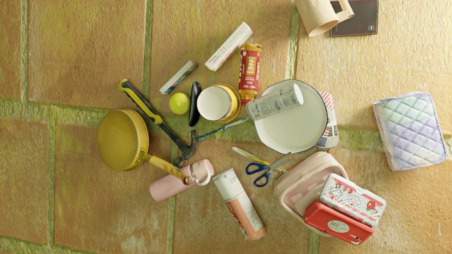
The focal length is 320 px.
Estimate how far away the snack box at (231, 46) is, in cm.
91.5
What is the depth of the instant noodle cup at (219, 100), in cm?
92.0
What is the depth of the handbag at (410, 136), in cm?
84.4
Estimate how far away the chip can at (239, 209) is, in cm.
95.4
